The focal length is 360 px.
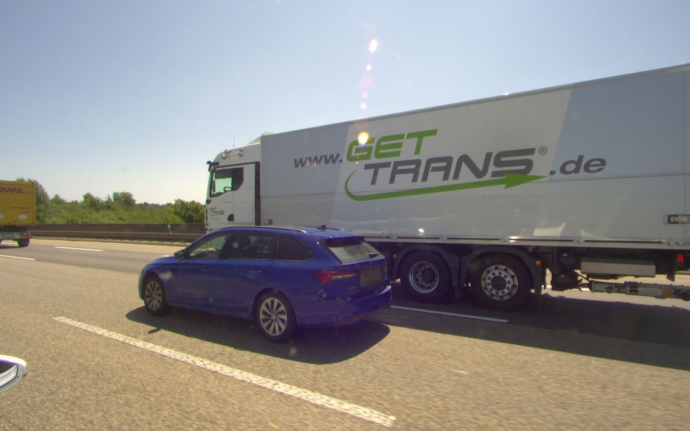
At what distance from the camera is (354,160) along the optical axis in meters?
7.72

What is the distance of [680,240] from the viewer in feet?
16.3

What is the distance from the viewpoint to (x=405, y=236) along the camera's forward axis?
7.03m

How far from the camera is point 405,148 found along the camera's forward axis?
715 centimetres

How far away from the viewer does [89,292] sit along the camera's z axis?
25.7 feet

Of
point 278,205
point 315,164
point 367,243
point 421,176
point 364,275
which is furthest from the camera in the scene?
point 278,205

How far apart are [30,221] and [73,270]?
16495 millimetres

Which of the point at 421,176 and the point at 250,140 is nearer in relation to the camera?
the point at 421,176

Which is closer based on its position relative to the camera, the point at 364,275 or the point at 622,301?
the point at 364,275

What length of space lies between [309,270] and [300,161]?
14.9 feet

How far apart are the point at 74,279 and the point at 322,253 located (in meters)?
8.78

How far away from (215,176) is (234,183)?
88 cm

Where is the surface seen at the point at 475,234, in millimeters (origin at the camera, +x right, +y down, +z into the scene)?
(2408, 332, 6646)

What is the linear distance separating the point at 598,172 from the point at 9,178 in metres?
30.0

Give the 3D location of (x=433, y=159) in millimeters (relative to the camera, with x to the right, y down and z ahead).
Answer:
(1682, -1021, 6869)

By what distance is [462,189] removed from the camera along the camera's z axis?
652 centimetres

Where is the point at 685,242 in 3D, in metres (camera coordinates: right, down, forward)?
(4.69, 0.36, 4.94)

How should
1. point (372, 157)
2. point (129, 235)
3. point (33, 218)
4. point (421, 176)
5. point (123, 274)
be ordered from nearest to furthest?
point (421, 176) < point (372, 157) < point (123, 274) < point (33, 218) < point (129, 235)

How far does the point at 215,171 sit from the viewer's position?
10.1 m

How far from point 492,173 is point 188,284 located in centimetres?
530

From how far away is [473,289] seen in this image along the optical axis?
6952mm

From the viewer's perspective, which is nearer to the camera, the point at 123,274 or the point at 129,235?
the point at 123,274

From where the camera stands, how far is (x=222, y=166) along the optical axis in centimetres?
993
